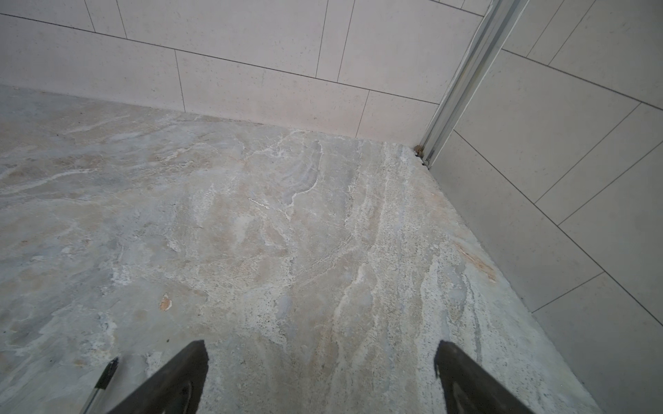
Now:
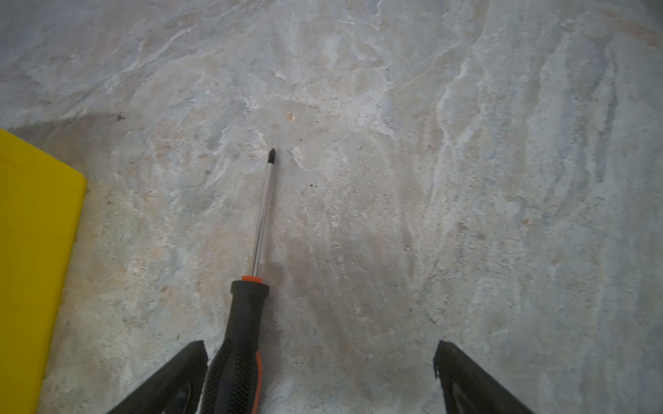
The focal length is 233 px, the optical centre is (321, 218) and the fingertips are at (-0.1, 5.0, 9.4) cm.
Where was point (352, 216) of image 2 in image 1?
out of view
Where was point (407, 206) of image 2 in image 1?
out of view
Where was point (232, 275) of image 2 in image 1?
out of view
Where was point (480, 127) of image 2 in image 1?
[374, 344]
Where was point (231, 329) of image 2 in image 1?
out of view
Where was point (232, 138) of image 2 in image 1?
[64, 327]
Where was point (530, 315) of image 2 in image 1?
out of view
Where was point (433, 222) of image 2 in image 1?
out of view
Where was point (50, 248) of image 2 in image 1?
out of view
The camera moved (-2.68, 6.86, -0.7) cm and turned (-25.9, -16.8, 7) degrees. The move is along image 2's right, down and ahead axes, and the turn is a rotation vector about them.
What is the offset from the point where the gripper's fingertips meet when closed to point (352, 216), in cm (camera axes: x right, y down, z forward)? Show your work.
Match in image 1: out of view, so can't triangulate
Estimated depth ≈ 17.6 cm
Right of the camera = (x - centre x) · depth / focal length = (352 - 321) · 17.6 / 233 = 2.3 cm
Down from the camera = (y - centre y) · depth / focal length = (216 - 218) · 17.6 / 233 = -0.2 cm
Offset = (right, down, depth) - fingertips = (2.3, -0.2, 17.6) - (-0.1, 5.0, 9.4) = (2.4, -5.2, 8.2) cm
Between the fingers? no
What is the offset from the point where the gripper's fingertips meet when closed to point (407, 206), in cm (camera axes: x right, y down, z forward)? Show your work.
Match in image 1: out of view, so can't triangulate
Estimated depth ≈ 17.3 cm
Right of the camera = (x - centre x) · depth / focal length = (407 - 321) · 17.3 / 233 = 6.4 cm
Down from the camera = (y - centre y) · depth / focal length = (206 - 218) · 17.3 / 233 = -0.9 cm
Offset = (right, down, depth) - fingertips = (6.4, -0.9, 17.3) - (-0.1, 5.0, 9.4) = (6.5, -5.9, 7.9) cm
Between the fingers? no
